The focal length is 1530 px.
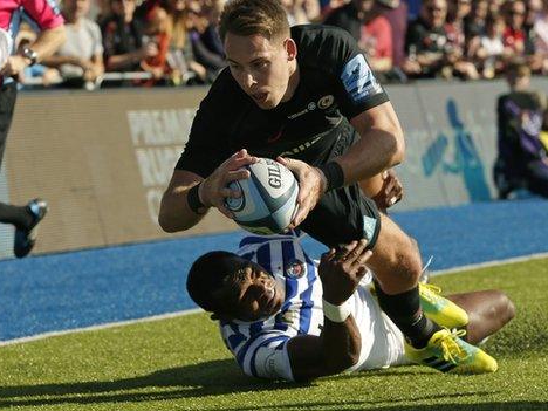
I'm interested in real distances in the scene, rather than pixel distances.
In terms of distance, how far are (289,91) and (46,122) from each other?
8.01 m

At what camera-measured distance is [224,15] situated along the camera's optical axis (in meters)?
6.43

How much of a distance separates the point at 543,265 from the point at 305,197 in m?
6.41

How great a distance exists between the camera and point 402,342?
7.52 meters

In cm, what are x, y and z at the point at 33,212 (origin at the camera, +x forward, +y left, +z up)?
(1146, 181, -5)

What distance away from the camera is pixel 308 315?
23.7 feet

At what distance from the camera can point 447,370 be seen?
23.7 feet

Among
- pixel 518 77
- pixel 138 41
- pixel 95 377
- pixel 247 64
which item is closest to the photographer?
pixel 247 64

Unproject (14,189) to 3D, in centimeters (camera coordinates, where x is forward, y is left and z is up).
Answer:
(1381, 235, 15)

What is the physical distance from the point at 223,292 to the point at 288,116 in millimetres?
833

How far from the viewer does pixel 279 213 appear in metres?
5.92

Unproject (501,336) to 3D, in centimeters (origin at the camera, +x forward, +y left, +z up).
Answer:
(843, -126, -72)

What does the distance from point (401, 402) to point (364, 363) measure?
33.3 inches

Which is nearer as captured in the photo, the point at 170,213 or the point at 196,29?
the point at 170,213

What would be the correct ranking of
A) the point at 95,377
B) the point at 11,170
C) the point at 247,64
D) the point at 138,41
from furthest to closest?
the point at 138,41 → the point at 11,170 → the point at 95,377 → the point at 247,64

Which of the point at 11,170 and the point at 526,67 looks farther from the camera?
the point at 526,67

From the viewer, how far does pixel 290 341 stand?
6.95 meters

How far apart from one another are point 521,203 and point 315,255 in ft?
21.8

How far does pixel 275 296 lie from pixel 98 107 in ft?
27.3

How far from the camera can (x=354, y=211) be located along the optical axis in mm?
6758

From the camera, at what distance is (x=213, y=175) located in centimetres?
610

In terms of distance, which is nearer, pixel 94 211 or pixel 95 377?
pixel 95 377

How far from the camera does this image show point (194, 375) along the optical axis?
24.7ft
